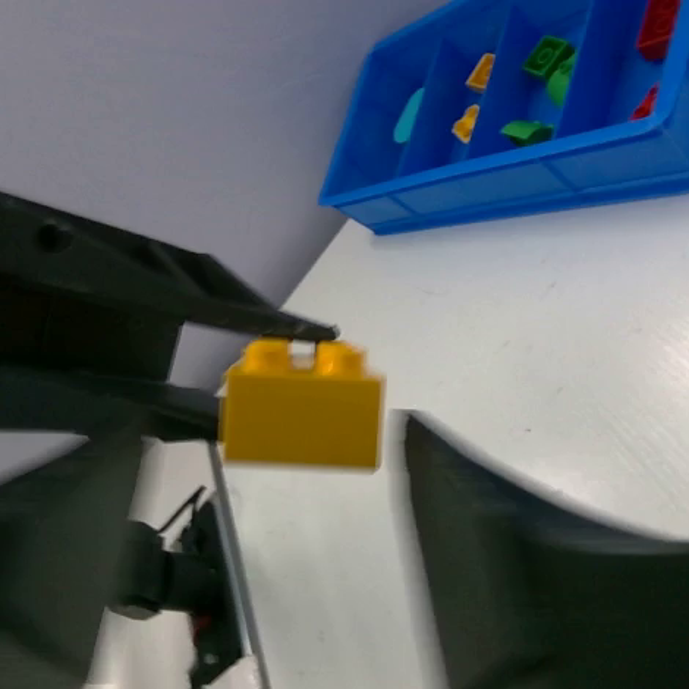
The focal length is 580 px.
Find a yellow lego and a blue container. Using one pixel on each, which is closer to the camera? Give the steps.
Yellow lego: at (292, 409), depth ≈ 11.4 cm
Blue container: at (606, 157), depth ≈ 37.8 cm
Depths: 11.4 < 37.8
Closer: yellow lego
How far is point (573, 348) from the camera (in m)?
0.416
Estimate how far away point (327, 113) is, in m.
0.670
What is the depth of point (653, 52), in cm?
42.2
